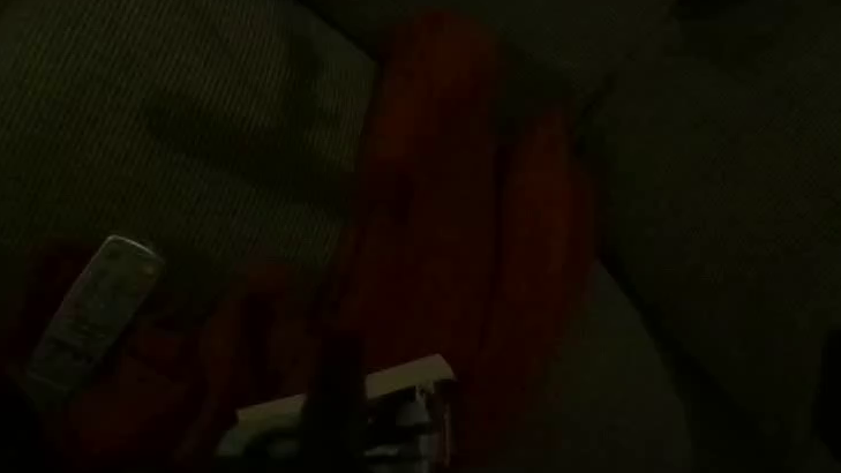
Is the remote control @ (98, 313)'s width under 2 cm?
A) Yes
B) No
B)
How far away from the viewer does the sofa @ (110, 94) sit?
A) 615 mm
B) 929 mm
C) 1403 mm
A)
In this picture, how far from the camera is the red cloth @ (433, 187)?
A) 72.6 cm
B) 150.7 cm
A)
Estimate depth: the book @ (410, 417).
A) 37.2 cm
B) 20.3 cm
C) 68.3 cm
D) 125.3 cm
C)
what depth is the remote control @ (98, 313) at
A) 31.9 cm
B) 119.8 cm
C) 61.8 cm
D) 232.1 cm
C)
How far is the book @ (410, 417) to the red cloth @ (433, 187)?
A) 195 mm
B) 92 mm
A)
